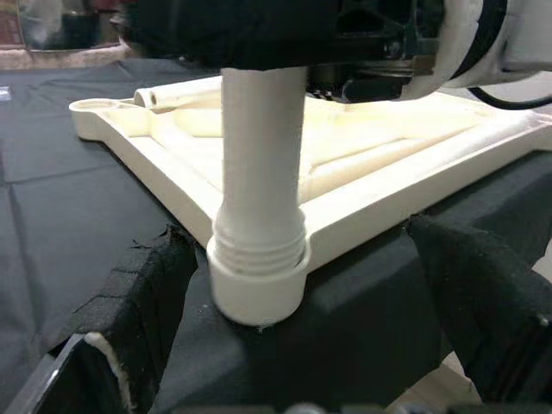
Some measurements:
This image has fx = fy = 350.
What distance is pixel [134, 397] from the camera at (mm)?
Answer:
Maybe 68 millimetres.
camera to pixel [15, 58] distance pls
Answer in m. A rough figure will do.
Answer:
Its depth is about 0.95 metres.
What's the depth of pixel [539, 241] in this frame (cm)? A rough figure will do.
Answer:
Maybe 38 centimetres.
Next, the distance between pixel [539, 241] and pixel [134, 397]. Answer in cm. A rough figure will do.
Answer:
roughly 44 centimetres
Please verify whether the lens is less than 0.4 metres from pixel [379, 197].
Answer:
Yes.
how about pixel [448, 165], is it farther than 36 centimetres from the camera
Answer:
No.
